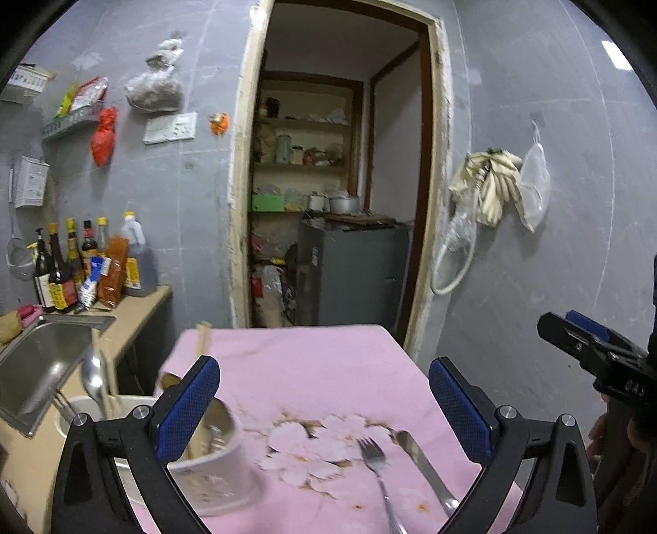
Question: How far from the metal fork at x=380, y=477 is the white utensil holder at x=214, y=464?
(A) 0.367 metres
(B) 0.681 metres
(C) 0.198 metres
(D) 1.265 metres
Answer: (C)

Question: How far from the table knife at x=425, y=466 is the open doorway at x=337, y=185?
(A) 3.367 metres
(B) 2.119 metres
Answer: (B)

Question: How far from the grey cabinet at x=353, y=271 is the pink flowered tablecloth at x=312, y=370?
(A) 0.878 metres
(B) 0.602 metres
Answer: (A)

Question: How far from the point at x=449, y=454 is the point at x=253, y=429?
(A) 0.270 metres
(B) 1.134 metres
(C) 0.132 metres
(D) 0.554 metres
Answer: (A)

